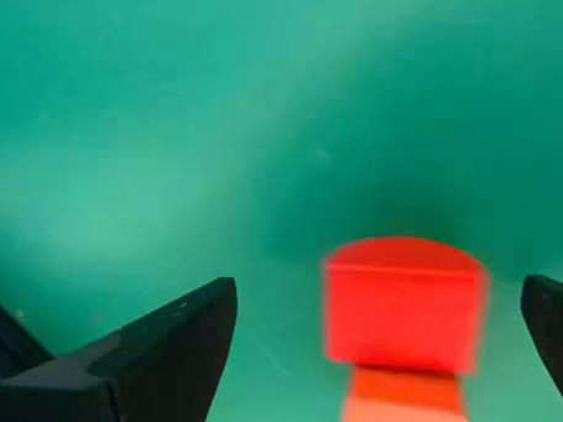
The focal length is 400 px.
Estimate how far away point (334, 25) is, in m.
0.096
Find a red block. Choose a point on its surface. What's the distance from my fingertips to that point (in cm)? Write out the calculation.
Where the fingertips would meet: at (375, 296), depth ≈ 11.0 cm
Red block: at (405, 284), depth ≈ 9.3 cm
Ahead = object depth - fingertip depth = 9.3 - 11.0 = -1.7 cm
Right of the fingertips ≈ 0.5 cm
Down from the fingertips ≈ -0.6 cm
Total distance = sqrt(ahead^2 + right^2 + down^2) = sqrt((-1.7)^2 + 0.5^2 + (-0.6)^2) = 1.9 cm
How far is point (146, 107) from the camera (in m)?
0.107
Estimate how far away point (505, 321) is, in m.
0.119
